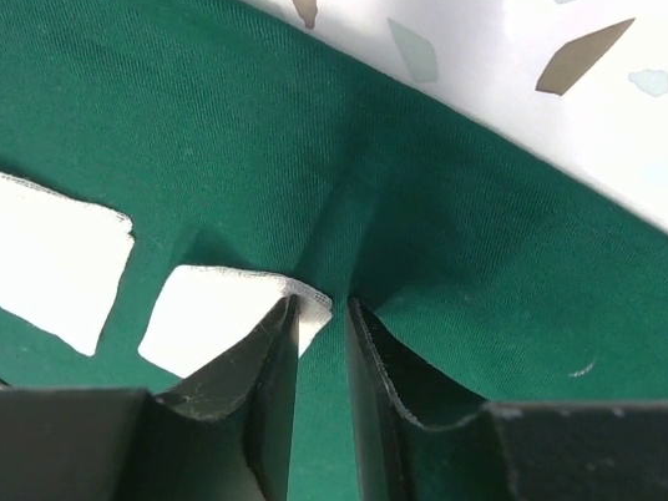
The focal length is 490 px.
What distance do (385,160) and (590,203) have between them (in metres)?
0.048

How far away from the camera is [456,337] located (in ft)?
0.489

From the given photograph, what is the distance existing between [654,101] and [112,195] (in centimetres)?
13.1

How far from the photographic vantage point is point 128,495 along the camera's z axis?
35 mm

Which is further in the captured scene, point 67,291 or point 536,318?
point 67,291

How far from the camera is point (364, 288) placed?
142 mm

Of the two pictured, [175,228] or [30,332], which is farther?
[30,332]

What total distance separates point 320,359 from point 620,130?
0.364ft

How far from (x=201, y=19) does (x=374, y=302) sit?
0.285 feet

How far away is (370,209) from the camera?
0.124 metres

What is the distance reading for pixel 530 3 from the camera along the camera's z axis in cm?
9.0

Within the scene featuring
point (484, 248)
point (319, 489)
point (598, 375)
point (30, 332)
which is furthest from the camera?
point (319, 489)

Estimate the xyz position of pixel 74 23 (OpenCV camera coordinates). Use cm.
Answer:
(-5.6, -4.9, 10.3)

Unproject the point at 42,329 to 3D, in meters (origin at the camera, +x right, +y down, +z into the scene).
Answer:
(-0.111, 0.030, 0.184)

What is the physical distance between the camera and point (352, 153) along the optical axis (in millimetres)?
114

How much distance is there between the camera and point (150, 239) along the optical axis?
14.3 centimetres

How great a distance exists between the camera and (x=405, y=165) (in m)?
0.114

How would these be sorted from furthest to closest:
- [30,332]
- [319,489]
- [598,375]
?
[319,489] → [30,332] → [598,375]

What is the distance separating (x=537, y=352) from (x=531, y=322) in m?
0.013

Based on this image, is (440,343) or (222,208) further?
(440,343)

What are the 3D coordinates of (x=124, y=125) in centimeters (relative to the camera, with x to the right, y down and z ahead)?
(-5.1, -3.1, 11.8)

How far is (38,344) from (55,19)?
13.9 centimetres

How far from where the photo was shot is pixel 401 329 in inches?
5.96
